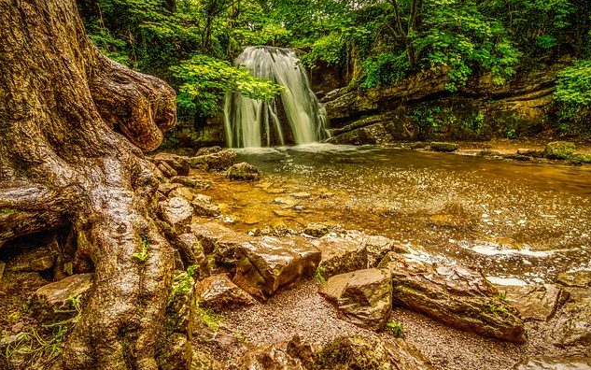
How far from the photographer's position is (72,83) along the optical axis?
74.3 inches

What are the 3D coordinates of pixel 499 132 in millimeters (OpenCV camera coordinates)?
(8613, -2219, 12261)

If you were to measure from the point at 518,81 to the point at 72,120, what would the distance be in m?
15.7

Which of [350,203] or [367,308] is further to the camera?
[350,203]

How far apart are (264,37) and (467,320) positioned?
41.0 feet

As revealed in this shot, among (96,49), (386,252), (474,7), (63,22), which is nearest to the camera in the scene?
(63,22)

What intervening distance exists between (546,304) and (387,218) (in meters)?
2.42

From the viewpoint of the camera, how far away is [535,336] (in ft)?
7.00

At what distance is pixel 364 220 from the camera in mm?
4697

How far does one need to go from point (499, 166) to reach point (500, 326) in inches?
305

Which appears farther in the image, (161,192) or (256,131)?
(256,131)

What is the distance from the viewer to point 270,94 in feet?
31.3

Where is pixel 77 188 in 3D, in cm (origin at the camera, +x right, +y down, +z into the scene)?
(-126, 2, 169)

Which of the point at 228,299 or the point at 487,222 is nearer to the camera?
the point at 228,299

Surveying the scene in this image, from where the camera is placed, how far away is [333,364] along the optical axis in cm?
159

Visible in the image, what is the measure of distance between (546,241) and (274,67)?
528 inches

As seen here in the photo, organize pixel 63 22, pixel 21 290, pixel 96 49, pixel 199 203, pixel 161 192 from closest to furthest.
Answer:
pixel 21 290 → pixel 63 22 → pixel 96 49 → pixel 161 192 → pixel 199 203

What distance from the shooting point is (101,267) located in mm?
1447

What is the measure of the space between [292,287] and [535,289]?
2.33 m

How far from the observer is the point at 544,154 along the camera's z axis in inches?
356

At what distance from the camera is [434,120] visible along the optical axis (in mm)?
12961

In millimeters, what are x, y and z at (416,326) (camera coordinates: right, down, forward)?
(918, 1069, 2204)

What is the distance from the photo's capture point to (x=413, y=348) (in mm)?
1938
